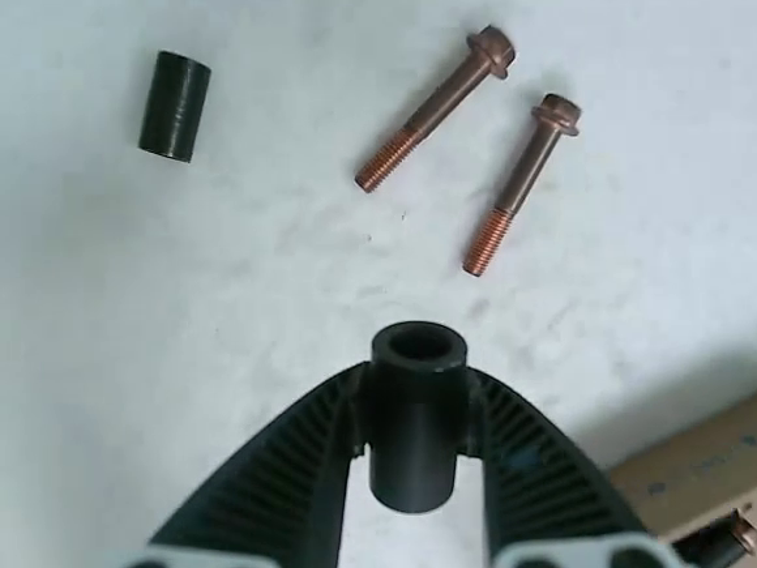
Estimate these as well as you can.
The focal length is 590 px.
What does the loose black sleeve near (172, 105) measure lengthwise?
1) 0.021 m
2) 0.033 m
2
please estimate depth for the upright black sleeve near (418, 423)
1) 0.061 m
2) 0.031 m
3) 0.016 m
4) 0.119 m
4
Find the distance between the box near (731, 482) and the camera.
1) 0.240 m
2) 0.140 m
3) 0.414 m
1
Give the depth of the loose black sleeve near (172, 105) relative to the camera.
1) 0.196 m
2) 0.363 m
1
